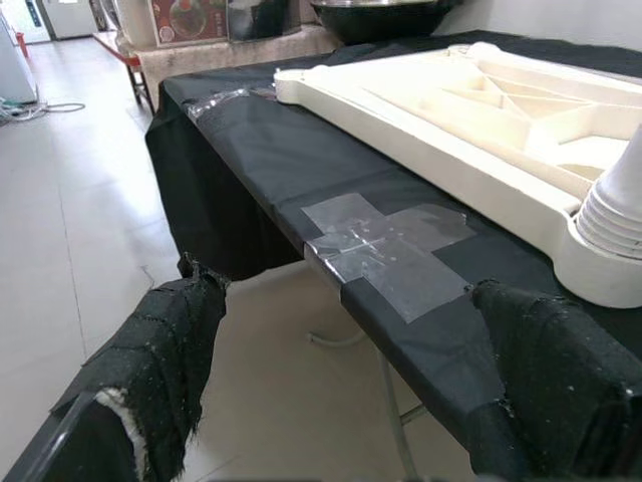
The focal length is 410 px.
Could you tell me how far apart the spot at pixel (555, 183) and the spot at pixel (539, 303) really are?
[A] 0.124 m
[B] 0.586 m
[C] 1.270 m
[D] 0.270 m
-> D
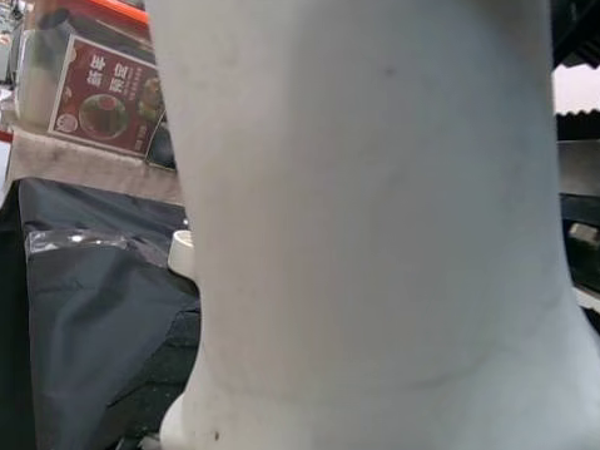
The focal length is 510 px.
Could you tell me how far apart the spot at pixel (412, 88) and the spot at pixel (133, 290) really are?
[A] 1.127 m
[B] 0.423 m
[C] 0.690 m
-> B
